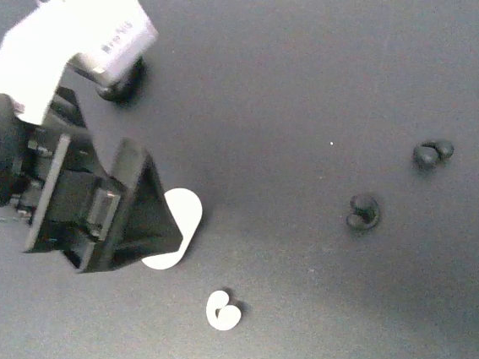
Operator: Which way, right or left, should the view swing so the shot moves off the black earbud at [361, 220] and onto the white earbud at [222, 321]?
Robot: left
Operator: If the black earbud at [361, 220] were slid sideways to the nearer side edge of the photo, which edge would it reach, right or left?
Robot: right
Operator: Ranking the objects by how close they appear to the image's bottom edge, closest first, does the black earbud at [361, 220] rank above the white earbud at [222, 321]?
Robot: no
